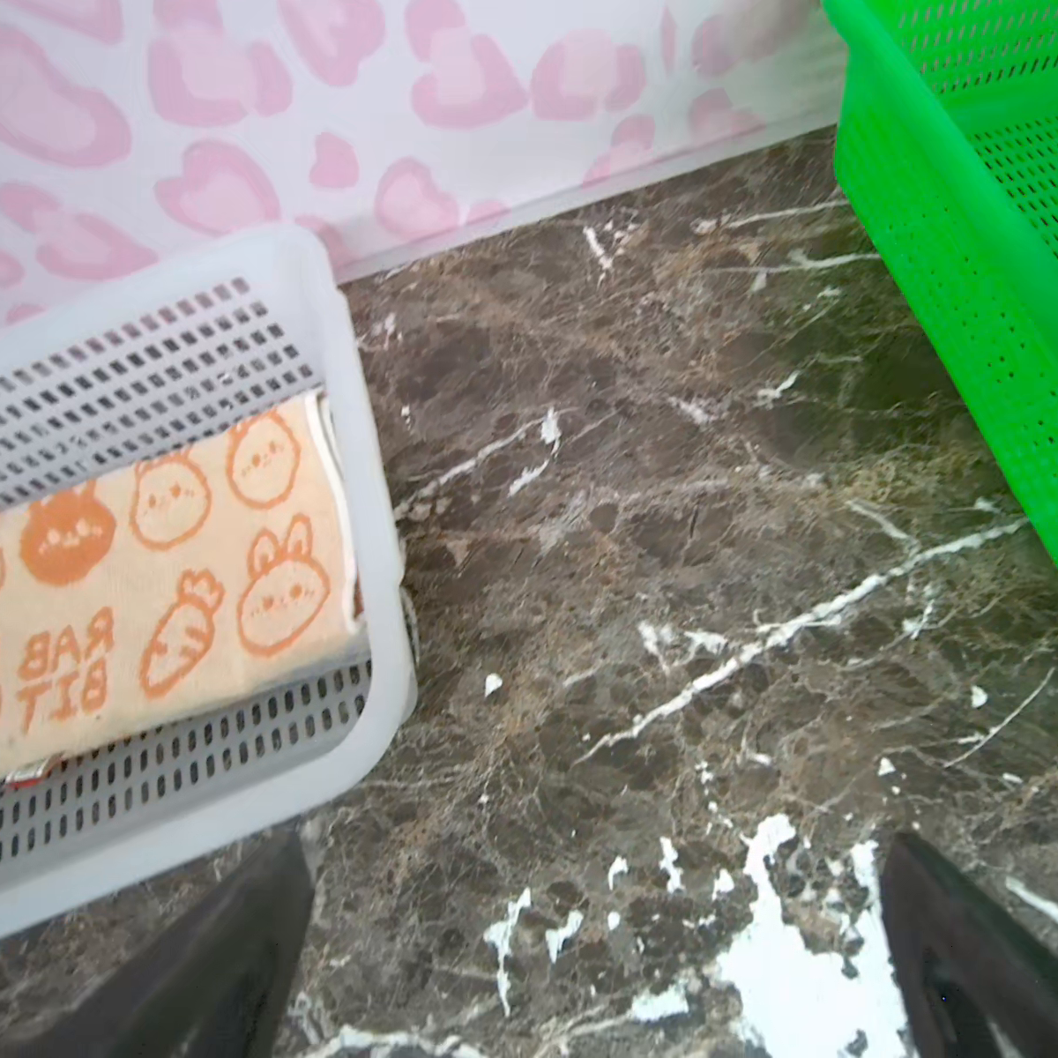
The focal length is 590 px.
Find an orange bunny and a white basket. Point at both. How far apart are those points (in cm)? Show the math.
Orange bunny: pixel (285, 597), depth ~ 28.2 cm
White basket: pixel (184, 346), depth ~ 32.8 cm
Difference in the image plane ~ 14.7 cm
Depth difference = 32.8 - 28.2 = 4.6 cm
Straight-line distance = sqrt(difference in the image plane**2 + depth difference**2) = sqrt(14.7**2 + 4.6**2) = 15.4 cm
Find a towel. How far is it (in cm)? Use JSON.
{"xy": [78, 619], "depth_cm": 30.4}
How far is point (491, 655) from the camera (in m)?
0.316
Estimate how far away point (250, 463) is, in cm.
31.1
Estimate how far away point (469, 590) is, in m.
0.330
